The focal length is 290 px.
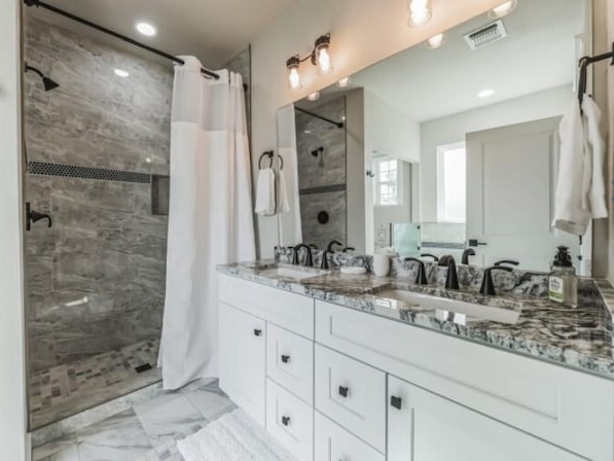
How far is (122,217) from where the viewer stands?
2692 millimetres

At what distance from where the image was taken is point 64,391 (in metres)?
1.99

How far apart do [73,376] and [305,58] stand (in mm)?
2901

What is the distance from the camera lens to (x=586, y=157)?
2.96 feet

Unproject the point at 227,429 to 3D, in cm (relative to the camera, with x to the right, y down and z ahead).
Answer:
(-46, 115, 168)

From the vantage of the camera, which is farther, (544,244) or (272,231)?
(272,231)

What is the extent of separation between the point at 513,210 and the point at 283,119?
64.7 inches

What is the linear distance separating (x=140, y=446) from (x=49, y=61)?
284 cm

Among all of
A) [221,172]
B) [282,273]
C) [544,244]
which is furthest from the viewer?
[221,172]

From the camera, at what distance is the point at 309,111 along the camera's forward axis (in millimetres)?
2018

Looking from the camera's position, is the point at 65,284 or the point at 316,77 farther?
the point at 65,284

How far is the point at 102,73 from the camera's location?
8.29 feet

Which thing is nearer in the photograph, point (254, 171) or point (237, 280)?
point (237, 280)

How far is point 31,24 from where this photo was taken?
7.25ft

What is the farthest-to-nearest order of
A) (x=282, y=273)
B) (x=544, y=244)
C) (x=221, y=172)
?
(x=221, y=172) > (x=282, y=273) > (x=544, y=244)

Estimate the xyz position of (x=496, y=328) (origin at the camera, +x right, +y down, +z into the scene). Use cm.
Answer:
(50, 26, 77)

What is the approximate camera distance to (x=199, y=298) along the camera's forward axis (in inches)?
89.0

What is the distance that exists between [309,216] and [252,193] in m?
0.68

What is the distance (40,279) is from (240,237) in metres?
1.58

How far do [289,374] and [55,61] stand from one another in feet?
9.68

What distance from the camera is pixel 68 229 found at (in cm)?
241

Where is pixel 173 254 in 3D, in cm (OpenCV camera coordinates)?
(-100, 18, 217)

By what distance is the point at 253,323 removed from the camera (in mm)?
1621
